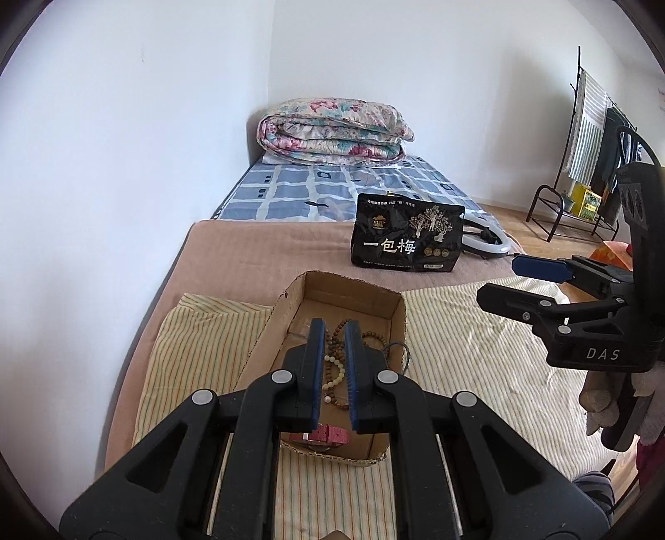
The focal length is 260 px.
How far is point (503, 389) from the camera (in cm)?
30.5
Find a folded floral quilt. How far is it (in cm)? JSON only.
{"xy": [333, 131], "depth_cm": 108.0}
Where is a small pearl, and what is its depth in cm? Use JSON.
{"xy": [327, 399], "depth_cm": 29.4}
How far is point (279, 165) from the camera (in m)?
1.125
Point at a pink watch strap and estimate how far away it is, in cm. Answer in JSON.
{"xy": [326, 435], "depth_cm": 21.2}
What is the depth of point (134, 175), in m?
0.322
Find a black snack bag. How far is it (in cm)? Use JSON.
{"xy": [407, 235], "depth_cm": 51.1}
